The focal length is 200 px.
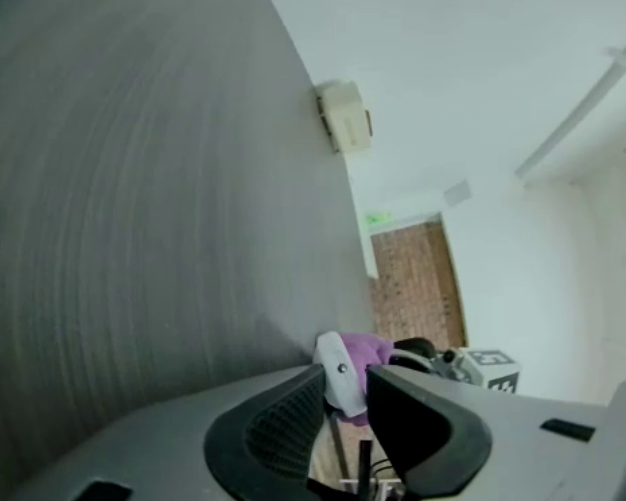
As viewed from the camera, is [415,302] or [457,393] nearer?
[457,393]

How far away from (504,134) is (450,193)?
0.73m

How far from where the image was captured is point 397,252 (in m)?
1.73

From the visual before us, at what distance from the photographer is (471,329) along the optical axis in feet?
4.22

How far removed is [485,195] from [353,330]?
1.93 meters

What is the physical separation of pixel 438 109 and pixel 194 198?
100.8 centimetres

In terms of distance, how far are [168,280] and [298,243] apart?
0.14 m

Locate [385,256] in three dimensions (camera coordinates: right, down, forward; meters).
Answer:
(0.660, 0.050, 1.763)

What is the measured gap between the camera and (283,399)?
7.3 centimetres

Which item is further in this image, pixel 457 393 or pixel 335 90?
pixel 335 90

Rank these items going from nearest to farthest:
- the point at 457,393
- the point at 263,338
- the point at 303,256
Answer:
the point at 457,393
the point at 263,338
the point at 303,256

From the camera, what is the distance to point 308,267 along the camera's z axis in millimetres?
224

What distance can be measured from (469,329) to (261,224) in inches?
73.39

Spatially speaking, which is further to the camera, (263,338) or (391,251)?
(391,251)

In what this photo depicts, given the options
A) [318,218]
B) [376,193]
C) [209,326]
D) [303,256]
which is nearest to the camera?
[209,326]

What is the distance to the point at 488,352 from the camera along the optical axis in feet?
0.63

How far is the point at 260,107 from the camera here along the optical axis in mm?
192

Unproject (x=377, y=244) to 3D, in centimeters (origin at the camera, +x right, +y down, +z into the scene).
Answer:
(59.3, -6.2, 180.4)

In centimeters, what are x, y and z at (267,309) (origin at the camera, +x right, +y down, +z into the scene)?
(-3.2, 3.9, 13.3)

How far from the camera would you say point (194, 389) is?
0.223ft

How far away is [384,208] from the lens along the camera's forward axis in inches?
64.46

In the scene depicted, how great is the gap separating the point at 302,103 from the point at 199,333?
0.45 meters

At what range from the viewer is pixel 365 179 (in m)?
1.21
